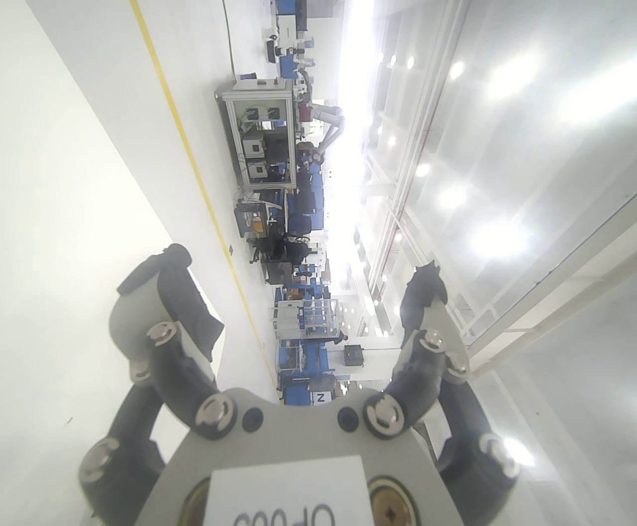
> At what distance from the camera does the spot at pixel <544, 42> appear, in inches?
123 inches
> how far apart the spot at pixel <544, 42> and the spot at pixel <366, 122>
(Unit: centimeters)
371 centimeters
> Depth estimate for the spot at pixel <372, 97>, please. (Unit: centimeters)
602 centimeters
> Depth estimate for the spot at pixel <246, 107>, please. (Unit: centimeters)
279 centimeters
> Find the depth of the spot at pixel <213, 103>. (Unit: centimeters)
255 centimeters
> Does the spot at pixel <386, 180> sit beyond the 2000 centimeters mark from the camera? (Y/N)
N
